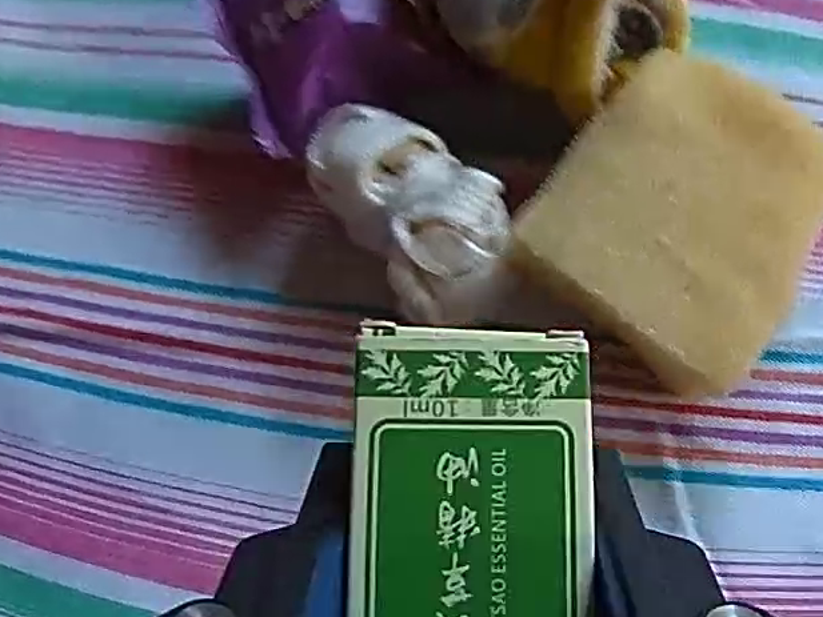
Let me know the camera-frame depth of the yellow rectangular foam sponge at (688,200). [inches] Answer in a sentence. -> The estimated depth of the yellow rectangular foam sponge at (688,200) from the camera is 6.3 in.
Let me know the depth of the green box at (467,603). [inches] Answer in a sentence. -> The estimated depth of the green box at (467,603) from the camera is 3.7 in.
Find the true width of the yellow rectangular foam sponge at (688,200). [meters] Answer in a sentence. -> To fit around the yellow rectangular foam sponge at (688,200), the fingers should spread 0.056 m.
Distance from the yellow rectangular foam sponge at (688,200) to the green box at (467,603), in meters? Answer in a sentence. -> The green box at (467,603) and the yellow rectangular foam sponge at (688,200) sit about 0.097 m from each other.
